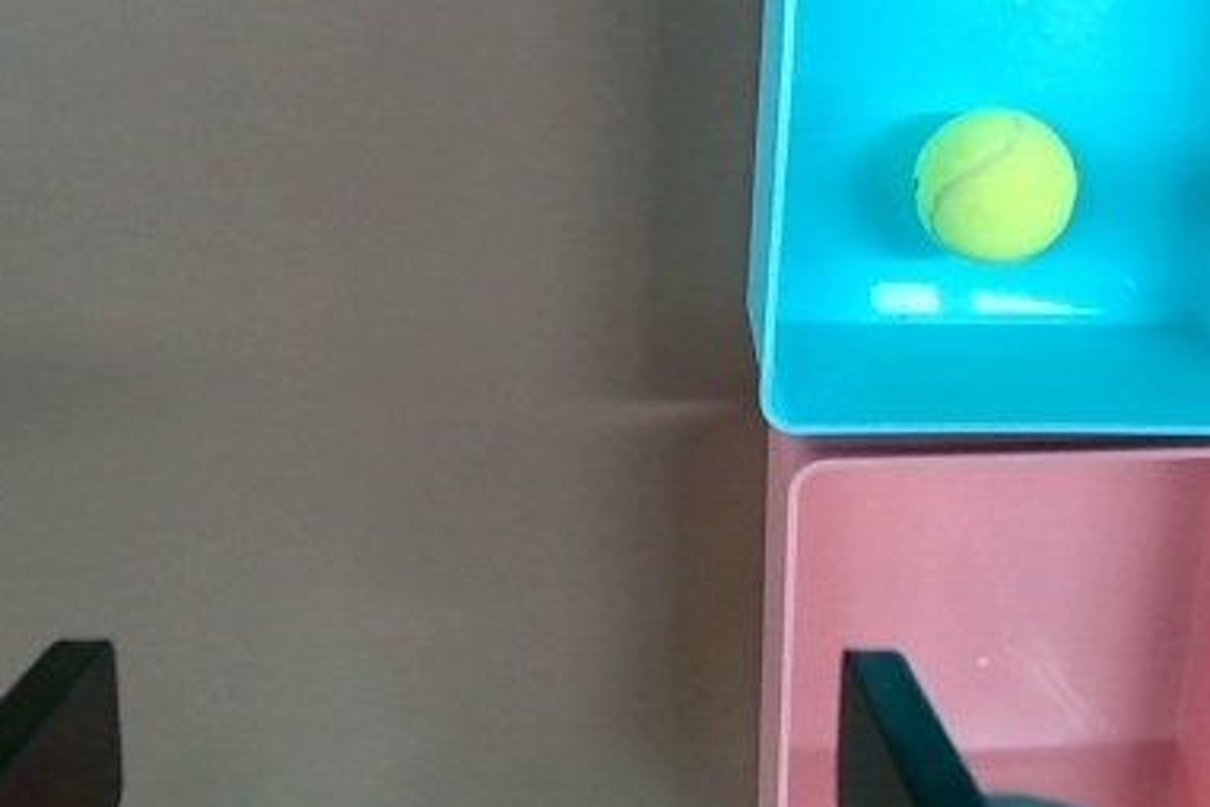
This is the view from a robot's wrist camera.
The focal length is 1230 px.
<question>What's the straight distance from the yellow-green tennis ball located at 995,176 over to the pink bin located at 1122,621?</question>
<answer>Somewhere around 10.4 in.</answer>
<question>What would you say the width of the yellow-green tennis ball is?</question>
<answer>About 2.5 in.</answer>
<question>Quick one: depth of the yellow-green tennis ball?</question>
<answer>Maybe 19.7 in.</answer>
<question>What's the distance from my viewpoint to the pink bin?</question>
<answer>About 24.0 in.</answer>
